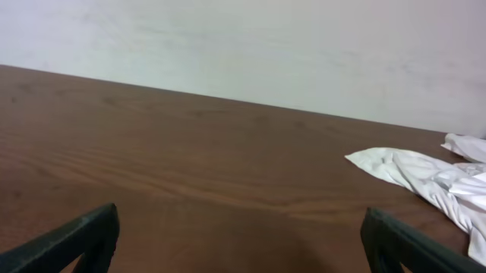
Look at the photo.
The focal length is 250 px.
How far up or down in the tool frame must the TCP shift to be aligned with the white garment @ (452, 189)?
Down by 154 mm.
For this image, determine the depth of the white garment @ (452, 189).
364 mm.
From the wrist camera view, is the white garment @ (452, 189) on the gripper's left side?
Nope.
